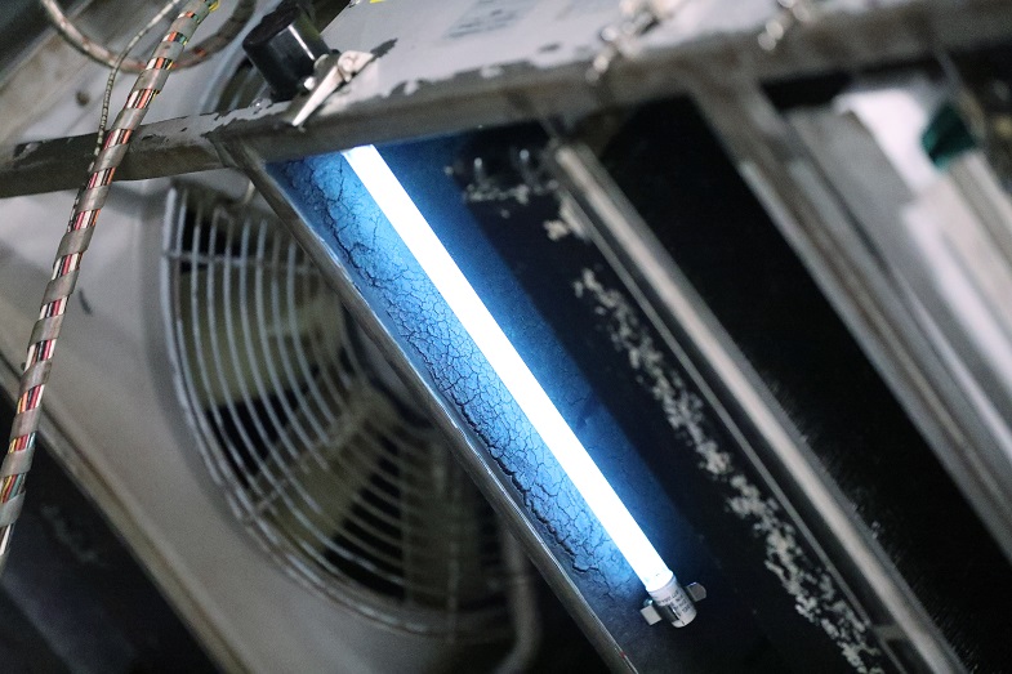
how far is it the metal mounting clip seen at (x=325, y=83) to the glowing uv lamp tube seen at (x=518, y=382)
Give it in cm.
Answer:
Approximately 24.1cm
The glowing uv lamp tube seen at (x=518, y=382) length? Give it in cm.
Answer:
Approximately 39.3cm
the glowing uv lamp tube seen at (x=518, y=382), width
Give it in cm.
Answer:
Approximately 1.9cm
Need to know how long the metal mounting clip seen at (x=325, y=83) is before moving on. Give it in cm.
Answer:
Approximately 6.7cm
